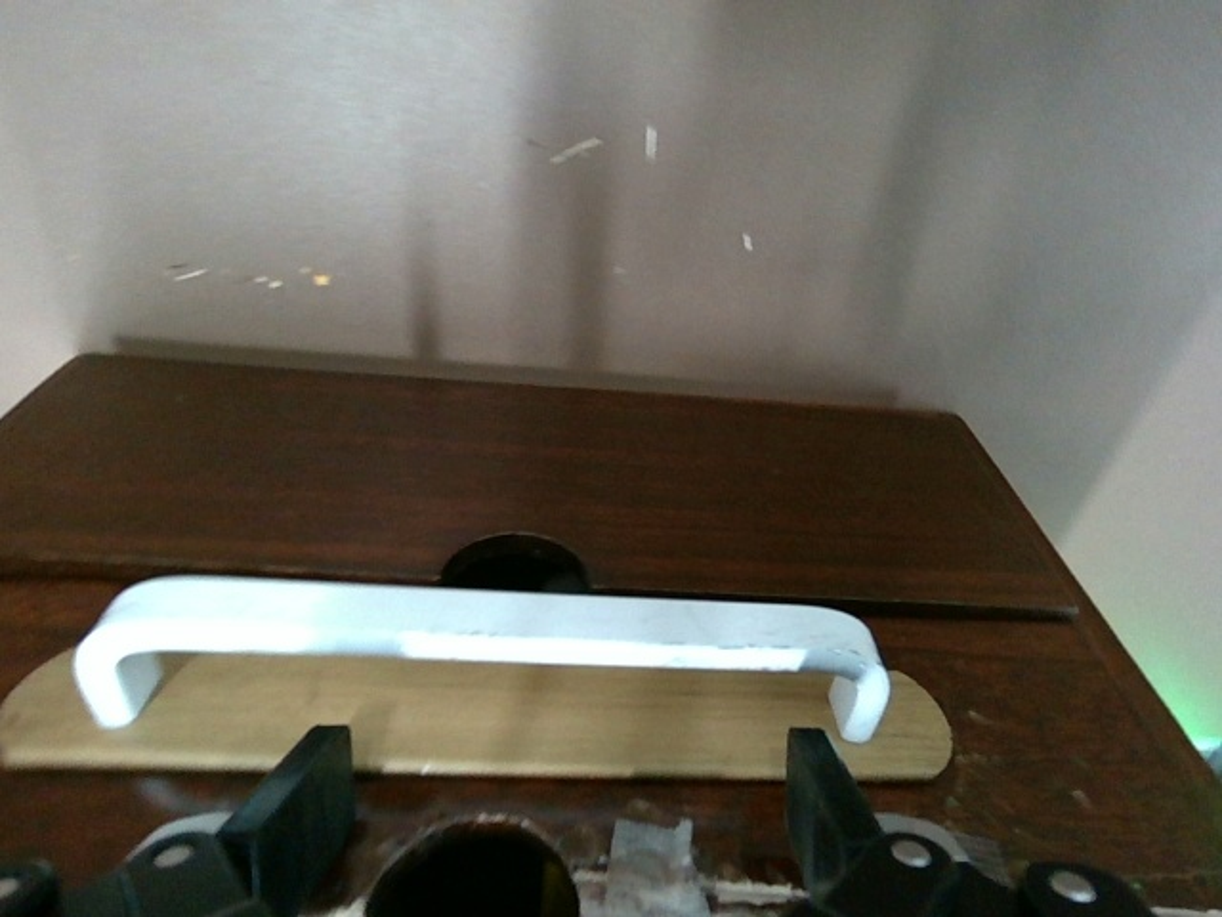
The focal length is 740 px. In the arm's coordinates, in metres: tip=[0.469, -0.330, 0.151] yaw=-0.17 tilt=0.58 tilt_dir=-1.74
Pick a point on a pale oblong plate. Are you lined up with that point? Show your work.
Pale oblong plate: pixel (480, 723)
Going straight down, the gripper lands at: (570, 746)
Gap right in the image ≈ -0.019 m
Gap up in the image ≈ 0.007 m
Image right, in the arm's axes = (cos(yaw), sin(yaw)) = (cos(-0.17), sin(-0.17)) = (0.986, -0.169)
Image up, in the arm's axes = (-sin(yaw), cos(yaw)) = (0.169, 0.986)
Move = gap right · image right + gap up · image up = -0.019 · (0.986, -0.169) + 0.007 · (0.169, 0.986) = (-0.018, 0.010) m
New position = tip + move = (0.469, -0.330) + (-0.018, 0.010) = (0.451, -0.320) m
Distance to move = √((-0.018)² + 0.010²) = 0.021 m
Lined up (within 0.02 m)? 0.021 ≥ 0.02, so no
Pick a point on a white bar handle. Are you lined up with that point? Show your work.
White bar handle: pixel (480, 629)
Going straight down, the gripper lands at: (570, 746)
Gap right in the image ≈ -0.015 m
Gap up in the image ≈ 0.037 m
Image right, in the arm's axes = (cos(yaw), sin(yaw)) = (cos(-0.17), sin(-0.17)) = (0.986, -0.169)
Image up, in the arm's axes = (-sin(yaw), cos(yaw)) = (0.169, 0.986)
Move = gap right · image right + gap up · image up = -0.015 · (0.986, -0.169) + 0.037 · (0.169, 0.986) = (-0.009, 0.039) m
New position = tip + move = (0.469, -0.330) + (-0.009, 0.039) = (0.460, -0.291) m
Distance to move = √((-0.009)² + 0.039²) = 0.040 m
Lined up (within 0.02 m)? 0.040 ≥ 0.02, so no
